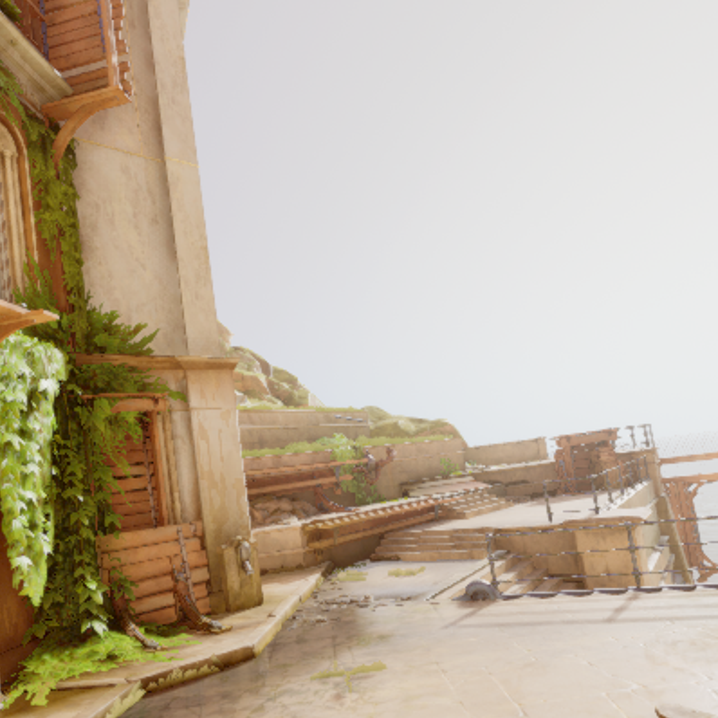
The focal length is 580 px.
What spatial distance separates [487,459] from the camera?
90.3 ft

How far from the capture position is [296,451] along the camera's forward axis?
18.3m

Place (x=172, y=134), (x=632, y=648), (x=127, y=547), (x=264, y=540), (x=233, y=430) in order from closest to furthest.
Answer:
(x=632, y=648) < (x=127, y=547) < (x=233, y=430) < (x=172, y=134) < (x=264, y=540)

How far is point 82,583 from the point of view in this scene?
7.59 m

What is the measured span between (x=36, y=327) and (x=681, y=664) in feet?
29.8

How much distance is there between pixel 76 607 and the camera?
7.55m

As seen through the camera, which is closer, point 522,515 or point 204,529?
point 204,529

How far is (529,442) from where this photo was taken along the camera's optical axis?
2820cm

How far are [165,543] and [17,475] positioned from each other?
3.04m

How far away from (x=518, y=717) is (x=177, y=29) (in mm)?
13044

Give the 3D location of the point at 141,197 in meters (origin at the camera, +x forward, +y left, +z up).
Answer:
(10.78, 4.01, 2.86)

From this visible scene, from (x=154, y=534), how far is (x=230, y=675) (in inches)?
126

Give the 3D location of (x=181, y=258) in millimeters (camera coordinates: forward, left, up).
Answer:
(10850, 3335, 1777)

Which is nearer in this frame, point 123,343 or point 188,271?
point 123,343

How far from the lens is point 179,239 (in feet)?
35.9

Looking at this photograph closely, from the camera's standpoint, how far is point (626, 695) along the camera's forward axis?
4948mm

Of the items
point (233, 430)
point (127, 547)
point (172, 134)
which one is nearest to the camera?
point (127, 547)

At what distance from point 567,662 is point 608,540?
7.06 m

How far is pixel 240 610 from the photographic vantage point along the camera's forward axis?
9.34 metres

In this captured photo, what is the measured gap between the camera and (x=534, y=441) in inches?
1113

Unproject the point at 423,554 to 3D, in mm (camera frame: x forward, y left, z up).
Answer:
(13657, -1529, -4827)

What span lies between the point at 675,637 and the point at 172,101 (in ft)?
39.1

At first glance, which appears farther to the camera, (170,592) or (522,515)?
(522,515)
